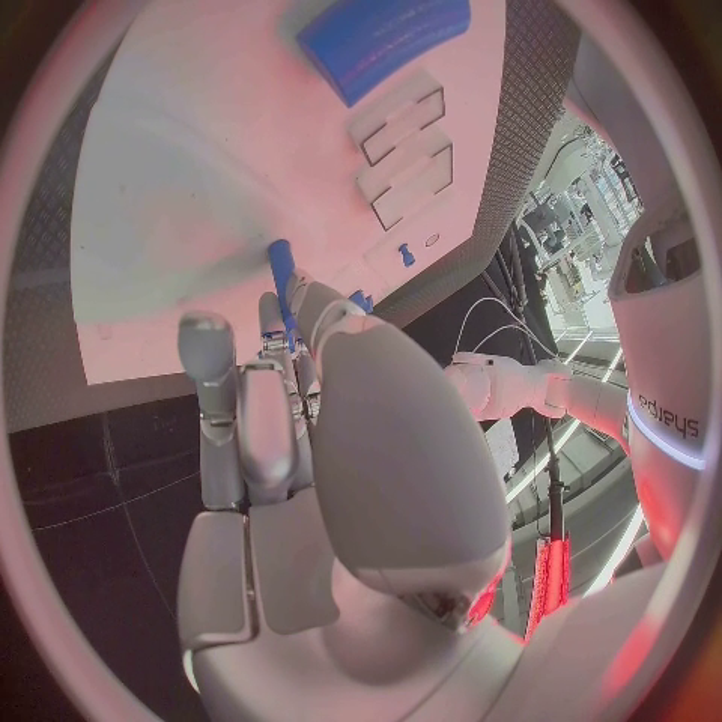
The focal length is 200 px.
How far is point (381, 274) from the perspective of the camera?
0.866 ft

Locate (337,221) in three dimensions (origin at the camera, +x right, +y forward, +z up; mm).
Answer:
(-13, 145, 87)

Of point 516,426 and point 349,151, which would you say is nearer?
point 349,151

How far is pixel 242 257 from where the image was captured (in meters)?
0.124

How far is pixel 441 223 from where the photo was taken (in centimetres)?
21.3

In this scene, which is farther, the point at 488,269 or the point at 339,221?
the point at 488,269

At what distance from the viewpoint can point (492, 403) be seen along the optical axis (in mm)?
325

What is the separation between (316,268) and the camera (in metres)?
0.184

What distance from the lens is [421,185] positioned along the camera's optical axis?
12.4 cm

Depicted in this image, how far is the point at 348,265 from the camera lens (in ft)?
0.677

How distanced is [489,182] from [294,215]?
0.235 metres

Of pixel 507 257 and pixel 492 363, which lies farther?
pixel 507 257

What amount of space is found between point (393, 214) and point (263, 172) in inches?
3.79

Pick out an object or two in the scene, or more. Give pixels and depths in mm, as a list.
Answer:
- board [197, 197]: 71 mm

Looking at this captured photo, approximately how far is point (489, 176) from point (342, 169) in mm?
195

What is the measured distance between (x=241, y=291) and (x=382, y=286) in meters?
0.211

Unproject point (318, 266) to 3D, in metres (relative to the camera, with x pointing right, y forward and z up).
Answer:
(-0.034, 0.183, 0.071)

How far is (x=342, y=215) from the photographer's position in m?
0.141
